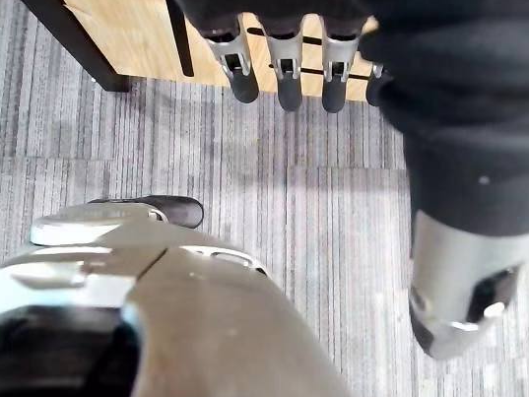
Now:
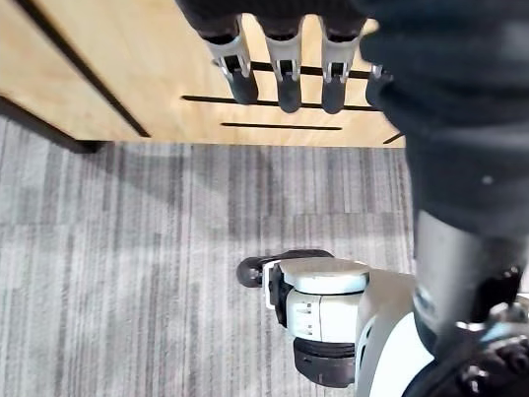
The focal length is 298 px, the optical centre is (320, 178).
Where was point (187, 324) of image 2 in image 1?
hidden
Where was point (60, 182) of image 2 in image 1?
[93, 119]
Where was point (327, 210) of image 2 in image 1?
[348, 164]
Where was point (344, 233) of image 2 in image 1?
[362, 187]
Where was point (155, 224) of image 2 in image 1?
[188, 166]
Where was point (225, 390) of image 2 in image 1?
hidden
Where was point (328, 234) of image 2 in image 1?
[348, 187]
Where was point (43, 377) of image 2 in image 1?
hidden
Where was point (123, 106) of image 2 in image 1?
[185, 39]
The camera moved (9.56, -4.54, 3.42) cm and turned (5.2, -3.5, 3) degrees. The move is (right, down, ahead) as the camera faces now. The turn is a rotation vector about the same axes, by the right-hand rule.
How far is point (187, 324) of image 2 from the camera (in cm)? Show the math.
Match in image 1: hidden, so can't triangulate
Depth by eye ≈ 58.0 cm
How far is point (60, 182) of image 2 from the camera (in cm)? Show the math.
Match in image 1: (93, 119)
Lens distortion: small
With the camera's turn undone = (93, 119) rotated by (-5.2, 3.5, -3) degrees = (121, 159)
Disparity in x = 121 - 60 = 61 px
Pixels from centre = 121 - 320 = -199 px
Depth = (focal length × move right - pixels from centre × move ahead) / disparity = (298 × 9.56 - (-199) × 3.42) / 61 = (2848.88 - (-680.58)) / 61 = 3529.46 / 61 = 57.9 cm
